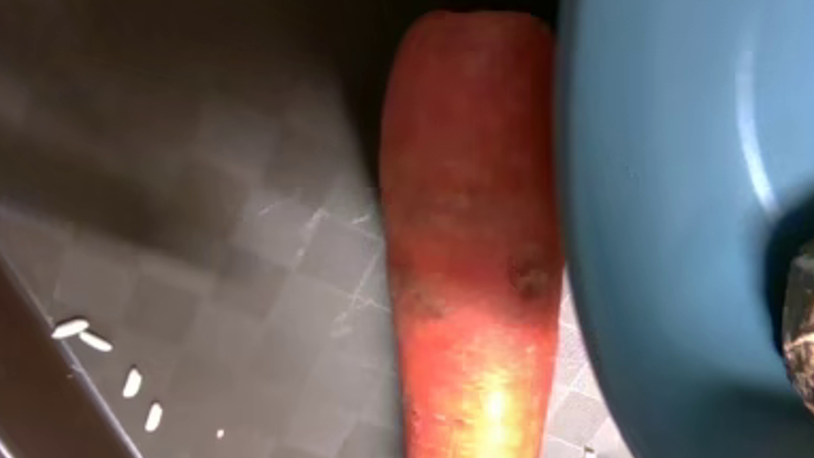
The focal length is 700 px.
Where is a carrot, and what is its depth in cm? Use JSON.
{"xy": [469, 199], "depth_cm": 9.5}
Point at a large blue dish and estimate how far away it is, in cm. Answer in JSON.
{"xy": [810, 56], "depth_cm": 11.6}
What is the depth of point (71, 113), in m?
0.112
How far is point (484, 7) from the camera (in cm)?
11.1
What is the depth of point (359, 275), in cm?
13.1
